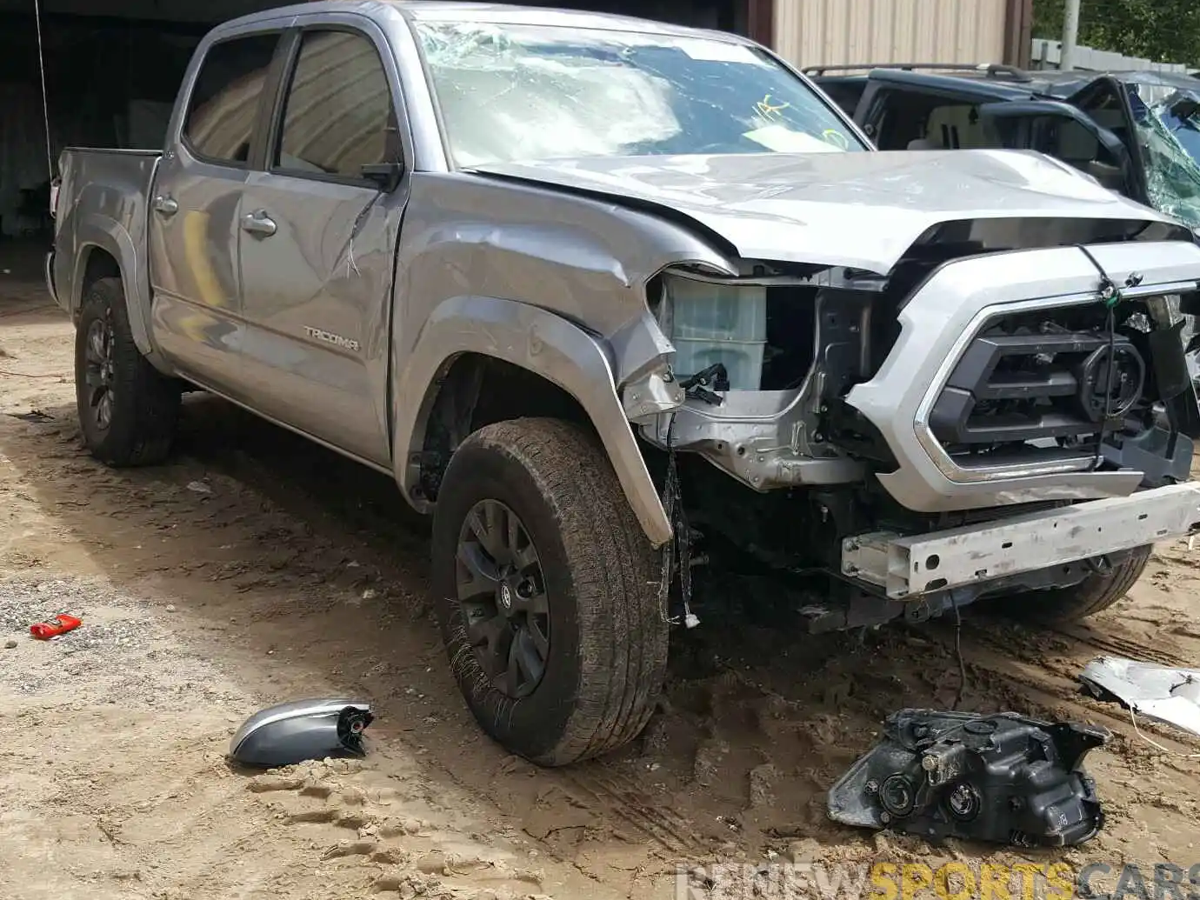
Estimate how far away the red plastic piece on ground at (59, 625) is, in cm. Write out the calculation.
Edges: (31, 636), (79, 618)
Real size ≈ 17.2 cm
Size in pixels = √((79 − 31)² + (636 − 618)²) = 51 px
Focal length ≈ 1290 px
Depth = focal length × real size / size in pixels = 1290 × 17.2 / 51 = 435.1 cm
